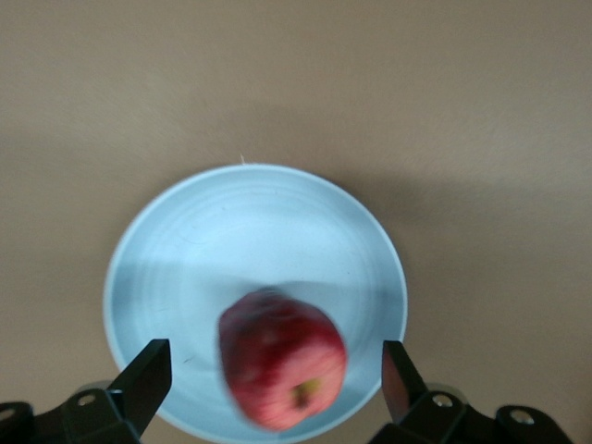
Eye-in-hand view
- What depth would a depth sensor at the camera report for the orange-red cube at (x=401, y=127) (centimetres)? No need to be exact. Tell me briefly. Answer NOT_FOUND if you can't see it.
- NOT_FOUND
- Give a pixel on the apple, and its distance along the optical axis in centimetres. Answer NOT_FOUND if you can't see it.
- (x=283, y=369), 19 centimeters
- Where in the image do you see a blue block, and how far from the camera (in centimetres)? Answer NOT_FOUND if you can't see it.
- NOT_FOUND
